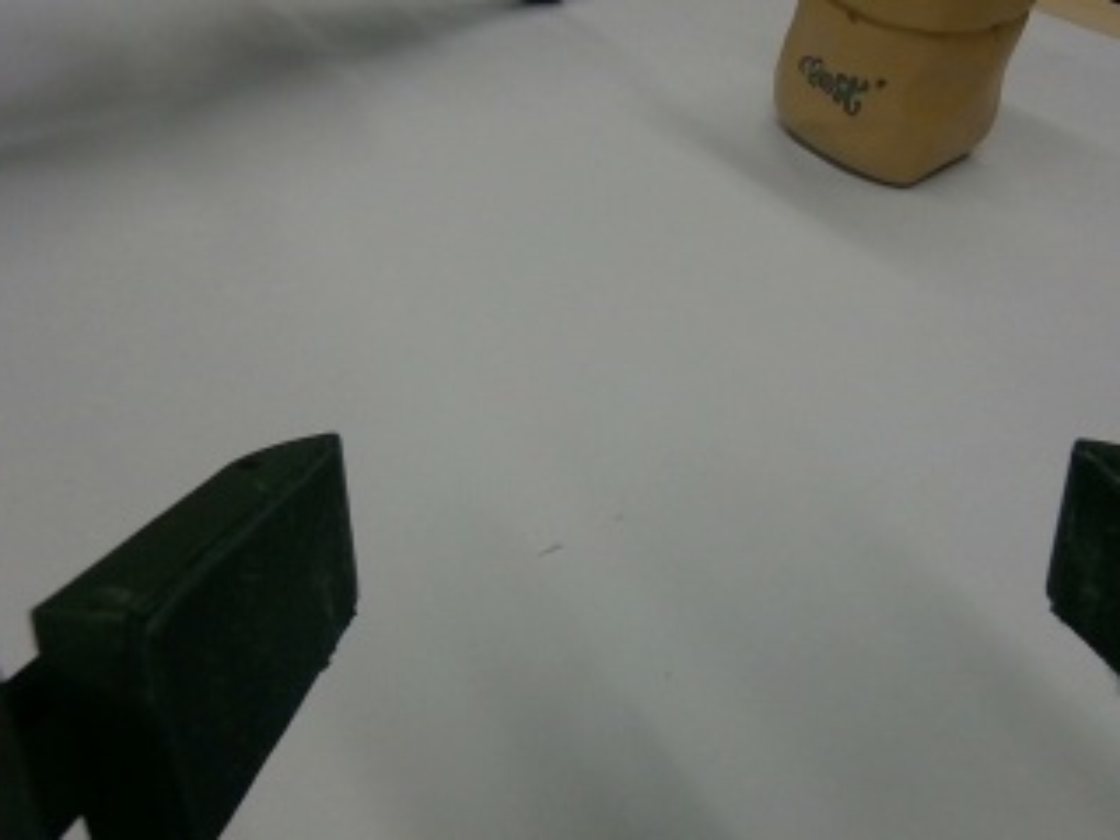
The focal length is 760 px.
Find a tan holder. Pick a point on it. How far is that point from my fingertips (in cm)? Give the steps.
Where the fingertips would meet: pixel (695, 477), depth ≈ 11.2 cm
Tan holder: pixel (887, 89), depth ≈ 25.9 cm
Ahead = object depth - fingertip depth = 25.9 - 11.2 = 14.7 cm
Right of the fingertips ≈ 7.8 cm
Down from the fingertips ≈ -12.2 cm
Total distance = √(ahead² + right² + down²) = √(14.7² + 7.8² + (-12.2)²) = 20.6 cm
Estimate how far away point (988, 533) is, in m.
0.186
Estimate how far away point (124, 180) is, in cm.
29.1
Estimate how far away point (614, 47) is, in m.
0.365
